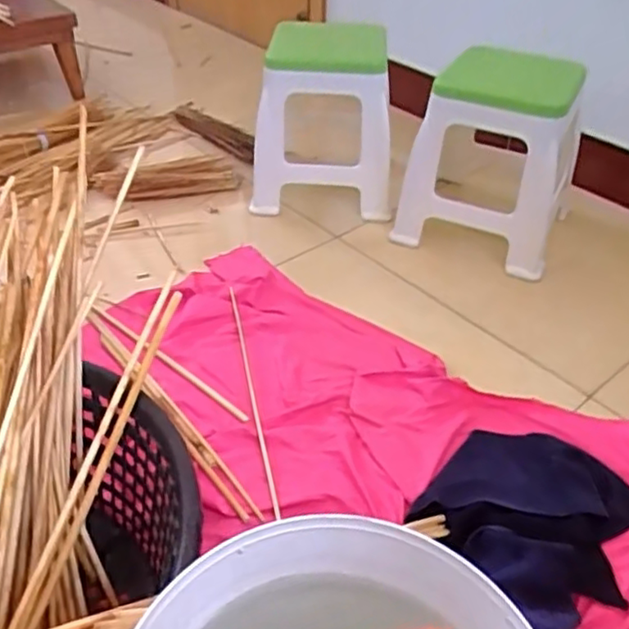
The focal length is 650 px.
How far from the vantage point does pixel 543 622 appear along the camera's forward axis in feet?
2.23

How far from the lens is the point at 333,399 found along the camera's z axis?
1.01 meters

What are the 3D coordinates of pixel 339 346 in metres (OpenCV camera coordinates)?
(0.042, 0.053, 1.088)

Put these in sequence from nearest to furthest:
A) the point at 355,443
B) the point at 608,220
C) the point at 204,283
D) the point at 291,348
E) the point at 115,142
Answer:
the point at 355,443 < the point at 291,348 < the point at 204,283 < the point at 608,220 < the point at 115,142

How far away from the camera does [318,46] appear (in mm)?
1204

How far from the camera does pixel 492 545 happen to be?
2.555 ft

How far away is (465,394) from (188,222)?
2.349 ft

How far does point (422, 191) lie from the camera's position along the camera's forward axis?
1272 millimetres

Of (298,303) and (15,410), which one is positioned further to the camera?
(298,303)

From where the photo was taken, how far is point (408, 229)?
1.31 metres

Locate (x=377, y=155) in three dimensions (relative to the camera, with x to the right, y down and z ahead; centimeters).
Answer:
(13.1, -32.8, 134.4)

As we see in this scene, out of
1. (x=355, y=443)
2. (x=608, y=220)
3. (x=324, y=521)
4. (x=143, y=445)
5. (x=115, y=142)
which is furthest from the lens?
(x=115, y=142)

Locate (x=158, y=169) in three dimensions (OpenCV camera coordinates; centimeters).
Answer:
(-35.9, -33.3, 150.3)

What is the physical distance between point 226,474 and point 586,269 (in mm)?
806

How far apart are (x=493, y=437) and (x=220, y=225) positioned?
2.449ft

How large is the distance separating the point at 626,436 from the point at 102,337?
856mm

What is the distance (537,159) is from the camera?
114.4cm

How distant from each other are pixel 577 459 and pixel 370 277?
543 millimetres

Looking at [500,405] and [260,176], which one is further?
[260,176]

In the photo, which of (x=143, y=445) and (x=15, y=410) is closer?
(x=15, y=410)

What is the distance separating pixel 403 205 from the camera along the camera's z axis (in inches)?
51.04

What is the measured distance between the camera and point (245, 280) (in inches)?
46.71

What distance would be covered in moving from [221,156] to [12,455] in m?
1.06
